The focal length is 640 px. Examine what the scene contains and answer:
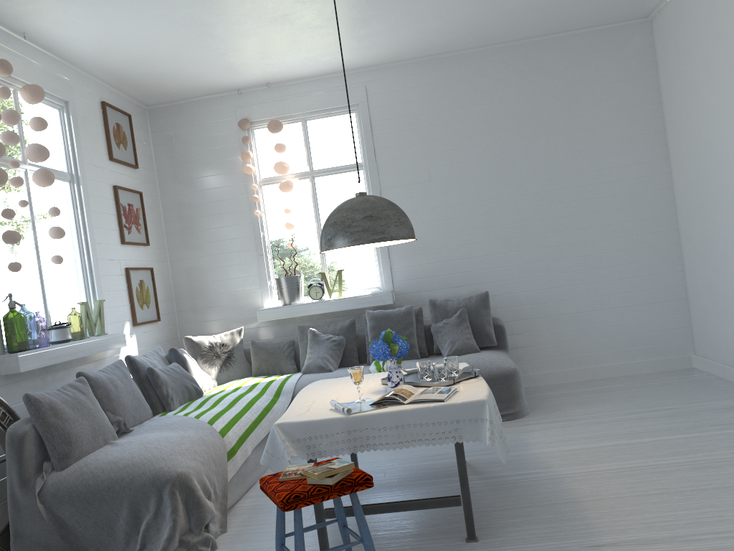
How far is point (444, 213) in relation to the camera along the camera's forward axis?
693 centimetres

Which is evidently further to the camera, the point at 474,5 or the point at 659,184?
the point at 659,184

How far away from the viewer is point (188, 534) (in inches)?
140

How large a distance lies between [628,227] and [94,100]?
5.55m

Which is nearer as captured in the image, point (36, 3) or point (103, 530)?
point (103, 530)

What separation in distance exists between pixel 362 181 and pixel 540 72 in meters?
2.23

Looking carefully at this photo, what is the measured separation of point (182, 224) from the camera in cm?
725

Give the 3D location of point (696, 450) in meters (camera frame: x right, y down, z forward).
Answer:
(2.14, 1.06, 4.12)

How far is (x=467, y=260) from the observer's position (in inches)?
272

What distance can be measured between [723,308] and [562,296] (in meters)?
1.54

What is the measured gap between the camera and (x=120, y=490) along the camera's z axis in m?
3.64

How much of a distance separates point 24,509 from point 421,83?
213 inches

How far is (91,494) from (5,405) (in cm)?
102

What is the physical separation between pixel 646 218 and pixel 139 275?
5.30 metres

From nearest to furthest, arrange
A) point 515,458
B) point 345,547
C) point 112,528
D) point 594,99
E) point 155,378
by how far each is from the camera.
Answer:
1. point 345,547
2. point 112,528
3. point 515,458
4. point 155,378
5. point 594,99

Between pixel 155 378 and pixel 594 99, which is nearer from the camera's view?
pixel 155 378

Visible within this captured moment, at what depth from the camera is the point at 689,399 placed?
541 cm

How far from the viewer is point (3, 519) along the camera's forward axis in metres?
3.90

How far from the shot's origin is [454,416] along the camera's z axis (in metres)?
3.19

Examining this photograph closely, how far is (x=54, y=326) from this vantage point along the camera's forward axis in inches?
193

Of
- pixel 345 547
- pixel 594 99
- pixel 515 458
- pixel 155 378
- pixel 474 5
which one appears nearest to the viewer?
pixel 345 547

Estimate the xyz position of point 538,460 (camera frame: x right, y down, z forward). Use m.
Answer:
(1.17, 1.19, 4.35)

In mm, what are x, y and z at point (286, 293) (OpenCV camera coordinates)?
(-875, 73, 6893)
